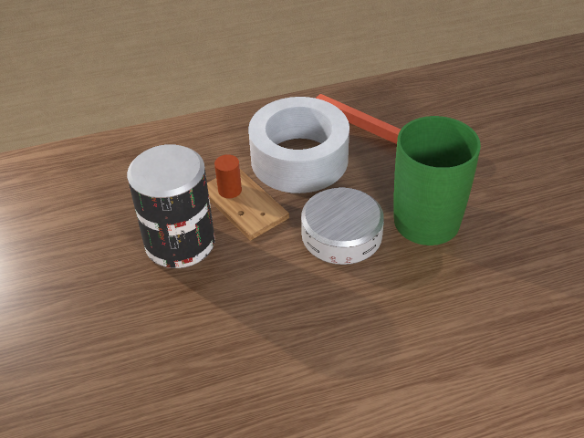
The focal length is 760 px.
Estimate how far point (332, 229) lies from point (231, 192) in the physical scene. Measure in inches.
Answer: ~5.2 in.
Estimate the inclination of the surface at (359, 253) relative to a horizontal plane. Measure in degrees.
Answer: ~90°.
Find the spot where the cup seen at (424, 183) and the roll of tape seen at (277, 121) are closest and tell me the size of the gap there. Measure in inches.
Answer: ~3.0 in.
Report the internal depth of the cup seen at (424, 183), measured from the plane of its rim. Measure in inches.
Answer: ~4.2 in.
